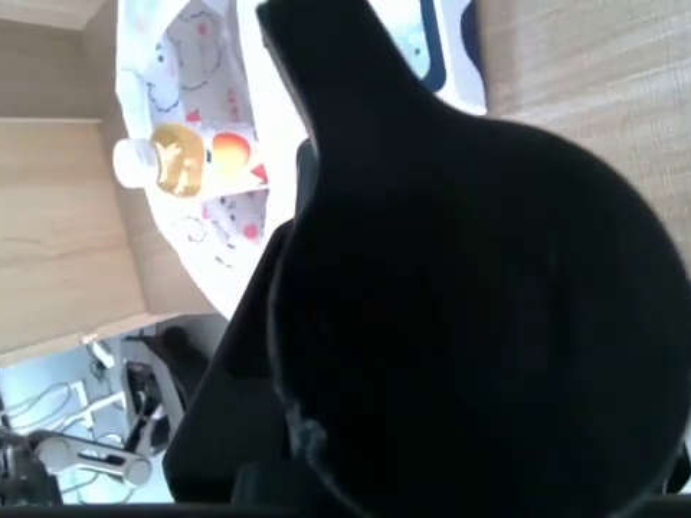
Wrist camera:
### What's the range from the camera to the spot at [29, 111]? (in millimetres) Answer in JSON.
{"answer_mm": 661}

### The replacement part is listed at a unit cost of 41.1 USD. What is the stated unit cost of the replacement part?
The stated unit cost of the replacement part is 41.1 USD.

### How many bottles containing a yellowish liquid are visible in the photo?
One bottle

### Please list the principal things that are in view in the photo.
The photo shows a large black object in the foreground, a white bag with a printed pattern, a bottle of yellowish liquid, a white and dark blue item, light wooden surfaces, and some equipment with cables.

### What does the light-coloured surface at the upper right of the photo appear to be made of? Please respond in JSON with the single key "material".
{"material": "wood"}

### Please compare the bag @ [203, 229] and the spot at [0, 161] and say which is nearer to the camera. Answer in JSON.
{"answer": "bag @ [203, 229]"}

